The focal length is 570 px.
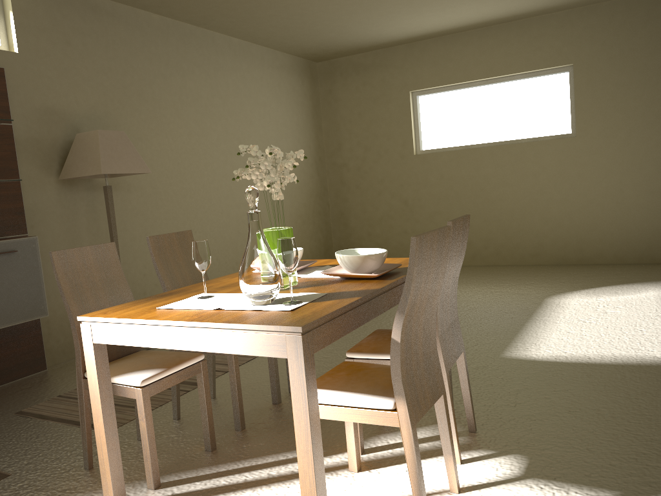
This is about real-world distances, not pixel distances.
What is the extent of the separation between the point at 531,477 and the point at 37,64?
173 inches

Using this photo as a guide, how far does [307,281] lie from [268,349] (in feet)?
2.56

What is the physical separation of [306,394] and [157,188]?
4.19 meters

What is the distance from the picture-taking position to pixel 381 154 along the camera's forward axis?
7.96 meters

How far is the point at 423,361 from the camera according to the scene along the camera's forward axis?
203 centimetres

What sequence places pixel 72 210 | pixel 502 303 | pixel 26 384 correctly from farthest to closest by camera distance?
pixel 502 303, pixel 72 210, pixel 26 384

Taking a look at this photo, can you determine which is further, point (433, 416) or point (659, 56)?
point (659, 56)

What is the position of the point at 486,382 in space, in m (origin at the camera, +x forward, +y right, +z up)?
(3.30, 0.90, -0.78)

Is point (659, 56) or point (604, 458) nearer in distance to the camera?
point (604, 458)

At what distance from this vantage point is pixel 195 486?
2.40m

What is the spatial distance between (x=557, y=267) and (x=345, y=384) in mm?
5538

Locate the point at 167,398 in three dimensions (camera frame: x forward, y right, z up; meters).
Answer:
(3.49, -0.99, -0.92)

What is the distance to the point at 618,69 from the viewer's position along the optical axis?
6.47 metres

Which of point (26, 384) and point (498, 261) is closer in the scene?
point (26, 384)

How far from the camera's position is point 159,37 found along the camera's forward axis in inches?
218

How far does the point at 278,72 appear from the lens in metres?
7.36

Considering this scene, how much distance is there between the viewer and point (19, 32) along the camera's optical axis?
4296mm

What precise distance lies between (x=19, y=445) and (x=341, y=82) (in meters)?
6.39

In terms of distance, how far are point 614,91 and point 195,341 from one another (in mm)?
6263

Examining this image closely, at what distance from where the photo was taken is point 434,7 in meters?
6.09

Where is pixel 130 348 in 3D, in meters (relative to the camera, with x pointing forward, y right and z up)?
(2.79, -0.98, -0.49)

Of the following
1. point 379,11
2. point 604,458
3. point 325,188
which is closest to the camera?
point 604,458

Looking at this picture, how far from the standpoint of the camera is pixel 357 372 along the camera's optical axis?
2172 mm
